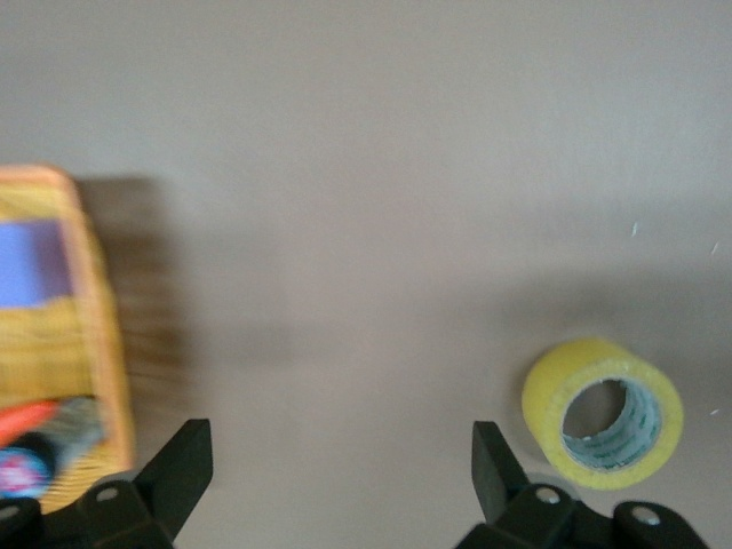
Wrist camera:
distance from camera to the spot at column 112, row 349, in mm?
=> It's roughly 346 mm from the lens.
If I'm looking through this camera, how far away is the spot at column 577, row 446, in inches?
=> Roughly 14.6 in from the viewpoint.
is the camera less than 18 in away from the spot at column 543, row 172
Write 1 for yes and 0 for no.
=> 1
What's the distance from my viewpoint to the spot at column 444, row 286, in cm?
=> Estimated at 36.7 cm.
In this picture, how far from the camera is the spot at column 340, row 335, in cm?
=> Roughly 37.8 cm from the viewpoint.
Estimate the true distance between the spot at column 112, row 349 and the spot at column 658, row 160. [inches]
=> About 17.8 in.
